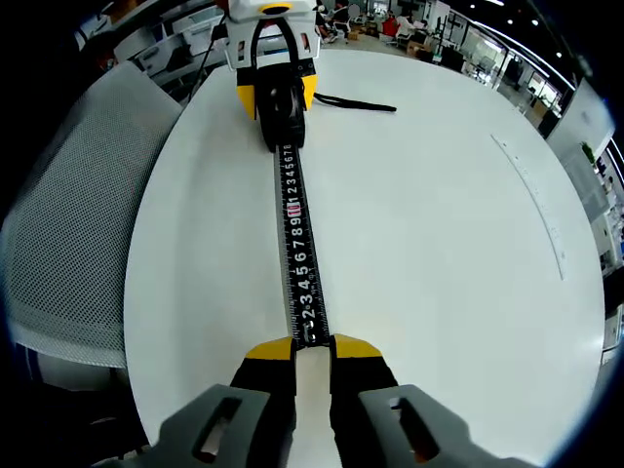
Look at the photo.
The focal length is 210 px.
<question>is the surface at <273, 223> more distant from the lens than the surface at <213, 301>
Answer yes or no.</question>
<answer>yes</answer>
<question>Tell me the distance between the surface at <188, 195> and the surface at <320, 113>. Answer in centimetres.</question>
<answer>19.1 centimetres</answer>
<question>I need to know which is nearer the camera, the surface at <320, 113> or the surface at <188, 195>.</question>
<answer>the surface at <188, 195></answer>
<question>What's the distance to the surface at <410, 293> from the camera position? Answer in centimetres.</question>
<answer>14.2 centimetres</answer>
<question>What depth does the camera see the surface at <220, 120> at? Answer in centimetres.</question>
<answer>23.9 centimetres</answer>
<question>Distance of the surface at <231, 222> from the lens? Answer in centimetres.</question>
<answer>16.8 centimetres</answer>
